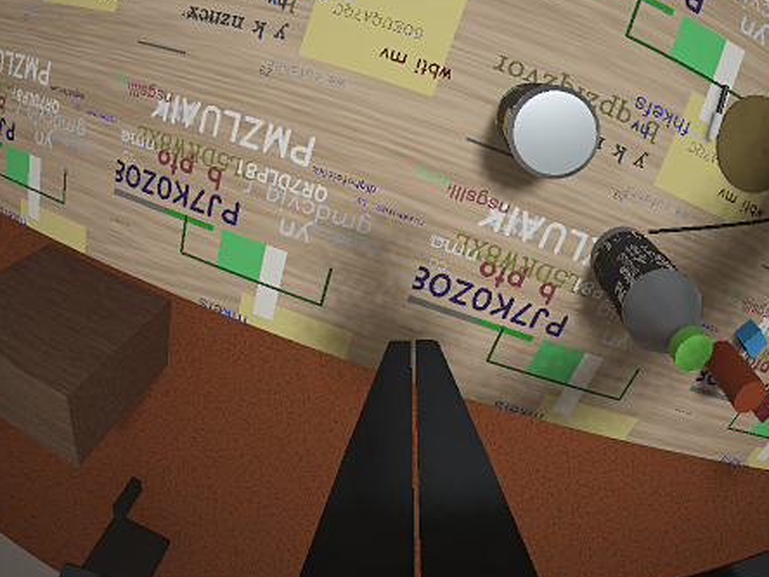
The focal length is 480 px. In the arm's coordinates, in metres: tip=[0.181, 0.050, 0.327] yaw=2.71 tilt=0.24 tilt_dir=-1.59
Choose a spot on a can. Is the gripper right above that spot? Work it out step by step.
Can: pixel (548, 129)
Going straight down, the gripper lands at: (448, 145)
Error right in the picture ≈ 0.070 m
Error up in the picture ≈ 0.030 m
Picture right, in the arm's axes = (cos(yaw), sin(yaw)) = (cos(2.71), sin(2.71)) = (-0.908, 0.418)
Picture up, in the arm's axes = (-sin(yaw), cos(yaw)) = (-0.418, -0.908)
Move = error right × picture right + error up × picture up = 0.070 × (-0.908, 0.418) + 0.030 × (-0.418, -0.908) = (-0.076, 0.002) m
Target = tip + move = (0.181, 0.050) + (-0.076, 0.002) = (0.105, 0.052) m
Distance to move = √((-0.076)² + 0.002²) = 0.076 m
Lined up (within 0.02 m)? 0.076 ≥ 0.02, so no
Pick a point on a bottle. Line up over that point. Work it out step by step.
Bottle: pixel (652, 297)
Going straight down, the gripper lands at: (448, 145)
Error right in the picture ≈ 0.158 m
Error up in the picture ≈ -0.087 m
Picture right, in the arm's axes = (cos(yaw), sin(yaw)) = (cos(2.71), sin(2.71)) = (-0.908, 0.418)
Picture up, in the arm's axes = (-sin(yaw), cos(yaw)) = (-0.418, -0.908)
Move = error right × picture right + error up × picture up = 0.158 × (-0.908, 0.418) + (-0.087) × (-0.418, -0.908) = (-0.107, 0.145) m
Target = tip + move = (0.181, 0.050) + (-0.107, 0.145) = (0.074, 0.195) m
Distance to move = √((-0.107)² + 0.145²) = 0.180 m
Lined up before the move (within 0.02 m)? 0.180 ≥ 0.02, so no
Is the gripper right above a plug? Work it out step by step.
Plug: pixel (717, 115)
Going straight down, the gripper lands at: (448, 145)
Error right in the picture ≈ 0.264 m
Error up in the picture ≈ 0.047 m
Picture right, in the arm's axes = (cos(yaw), sin(yaw)) = (cos(2.71), sin(2.71)) = (-0.908, 0.418)
Picture up, in the arm's axes = (-sin(yaw), cos(yaw)) = (-0.418, -0.908)
Move = error right × picture right + error up × picture up = 0.264 × (-0.908, 0.418) + 0.047 × (-0.418, -0.908) = (-0.259, 0.068) m
Target = tip + move = (0.181, 0.050) + (-0.259, 0.068) = (-0.078, 0.118) m
Distance to move = √((-0.259)² + 0.068²) = 0.268 m
Lined up (within 0.02 m)? 0.268 ≥ 0.02, so no
